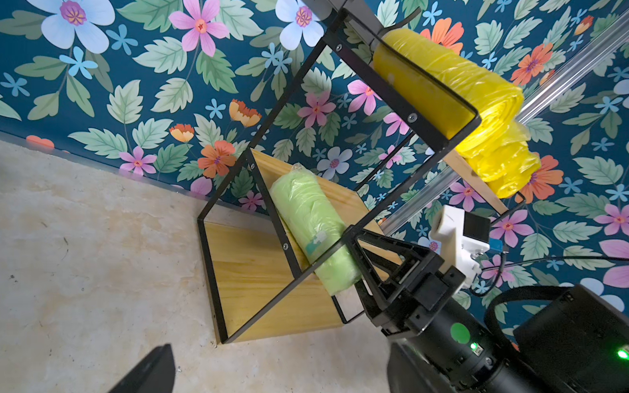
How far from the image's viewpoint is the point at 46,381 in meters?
0.210

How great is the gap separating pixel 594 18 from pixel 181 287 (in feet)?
3.091

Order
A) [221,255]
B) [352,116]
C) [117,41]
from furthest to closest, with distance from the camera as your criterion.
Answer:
[352,116] → [221,255] → [117,41]

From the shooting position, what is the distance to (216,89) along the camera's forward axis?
0.428 m

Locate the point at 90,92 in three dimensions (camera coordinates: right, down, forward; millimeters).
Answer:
(-320, -140, 356)

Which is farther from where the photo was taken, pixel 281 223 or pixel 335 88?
pixel 335 88

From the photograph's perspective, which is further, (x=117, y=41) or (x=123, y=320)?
(x=117, y=41)

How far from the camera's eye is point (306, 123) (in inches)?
21.28

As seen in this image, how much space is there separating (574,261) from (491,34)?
48.5 cm

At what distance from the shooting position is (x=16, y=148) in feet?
1.044

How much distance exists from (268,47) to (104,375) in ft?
1.465

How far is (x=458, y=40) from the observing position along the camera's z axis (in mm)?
543

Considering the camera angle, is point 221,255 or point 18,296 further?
point 221,255

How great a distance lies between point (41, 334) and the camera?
0.746 ft

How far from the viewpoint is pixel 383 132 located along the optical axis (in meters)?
0.635

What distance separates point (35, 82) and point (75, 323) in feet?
0.982

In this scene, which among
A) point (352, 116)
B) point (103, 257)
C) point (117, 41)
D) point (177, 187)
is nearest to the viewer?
point (103, 257)

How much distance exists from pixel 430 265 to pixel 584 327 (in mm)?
90

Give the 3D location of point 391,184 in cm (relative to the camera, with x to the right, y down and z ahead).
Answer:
(20.9, -3.0, 77.6)

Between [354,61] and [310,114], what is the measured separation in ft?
0.813

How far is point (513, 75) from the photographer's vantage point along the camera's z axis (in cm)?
66.4

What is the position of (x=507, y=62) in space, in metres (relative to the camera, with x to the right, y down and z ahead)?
(0.406, -0.266, 0.629)

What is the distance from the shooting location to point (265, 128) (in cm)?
38.0
